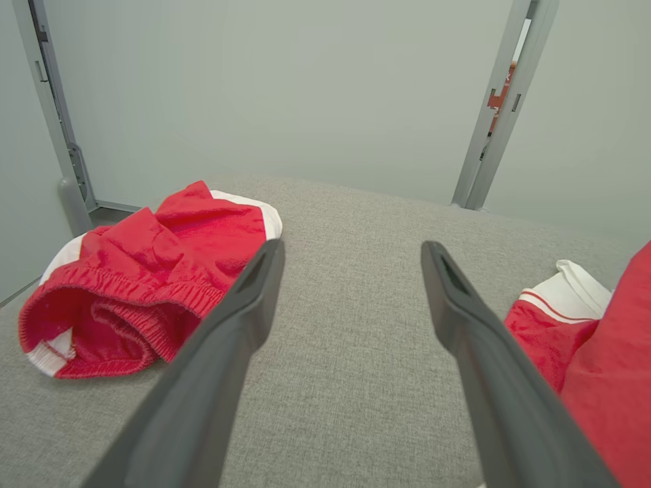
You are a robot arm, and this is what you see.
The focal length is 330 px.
1. Roughly how much farther back than point (446,274) is point (571,49)?
a) 29.7 cm
b) 48.4 cm
b
2. Can you tell how far point (519,70) is from the camera?
a) 40.0 cm
b) 26.3 cm
c) 60.9 cm
d) 92.6 cm
c
3. distance point (32,38) and point (446,274)
a) 629.2 cm
b) 314.3 cm
c) 157.0 cm
d) 78.4 cm
d
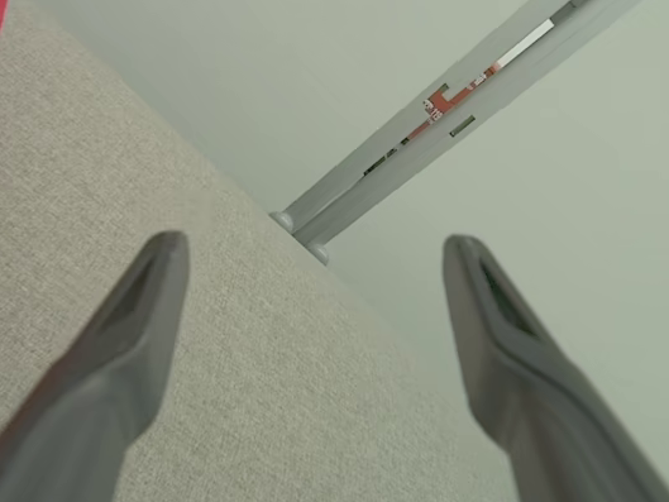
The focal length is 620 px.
4. Roughly how much farther back than point (30,71) is point (543,269)?
a) 51.2 cm
b) 112.5 cm
c) 23.3 cm
a
5. Can you tell how far point (177,187) is from the camera?
a) 126.5 cm
b) 84.9 cm
c) 57.0 cm
d) 38.3 cm
d
6. distance point (543,269) and point (610,76)
a) 6.4 cm
b) 26.7 cm
c) 13.0 cm
d) 3.1 cm
b
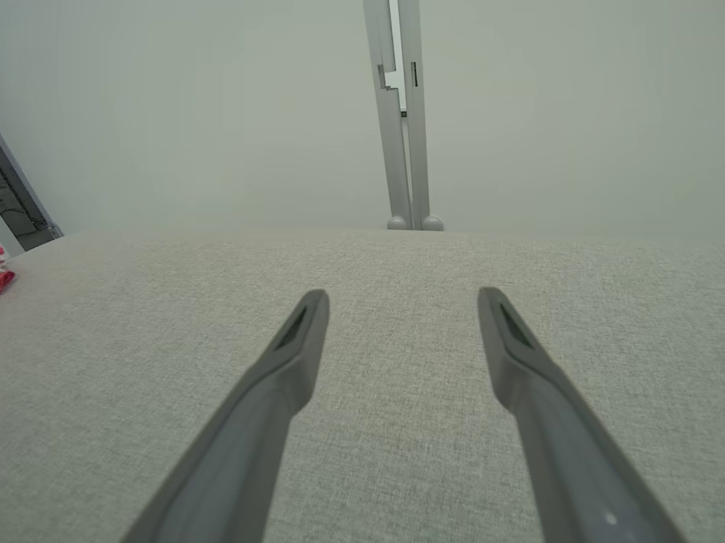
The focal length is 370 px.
7. Roughly how much farther back than point (0,328) is point (531,201)?
a) 6.5 cm
b) 28.5 cm
c) 17.4 cm
d) 10.6 cm
b
8. Can you tell how far point (205,397) is from the camera?
a) 22.7 cm
b) 34.2 cm
a
9. distance point (624,65) and point (531,201)
a) 15.1 cm
b) 23.0 cm
b
